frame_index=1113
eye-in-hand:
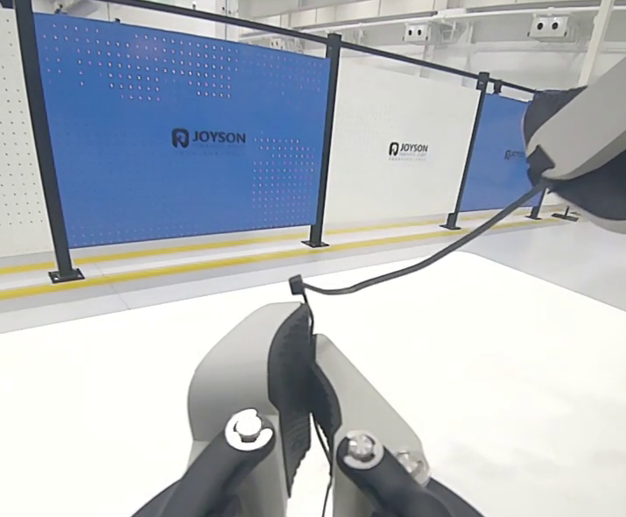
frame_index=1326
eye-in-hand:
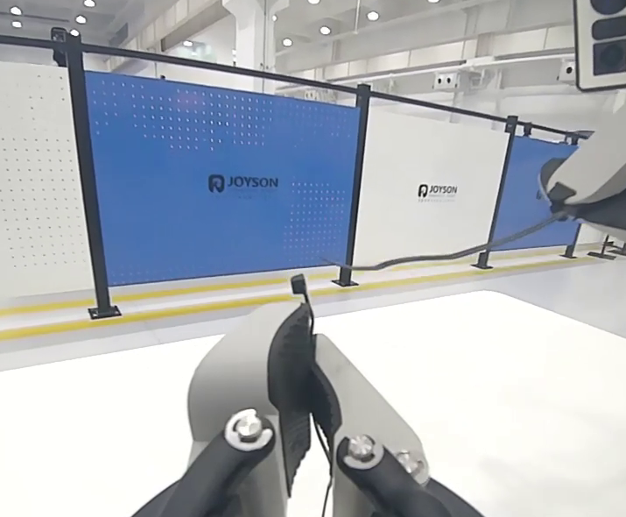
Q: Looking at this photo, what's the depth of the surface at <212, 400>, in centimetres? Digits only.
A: 9
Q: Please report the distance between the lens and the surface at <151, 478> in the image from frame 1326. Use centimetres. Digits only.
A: 27
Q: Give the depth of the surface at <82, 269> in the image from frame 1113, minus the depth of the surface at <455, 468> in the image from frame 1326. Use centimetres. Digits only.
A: 173
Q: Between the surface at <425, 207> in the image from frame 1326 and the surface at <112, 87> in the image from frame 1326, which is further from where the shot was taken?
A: surface at <425, 207> in the image from frame 1326
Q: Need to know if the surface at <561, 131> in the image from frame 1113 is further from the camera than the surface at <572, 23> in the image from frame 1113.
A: no
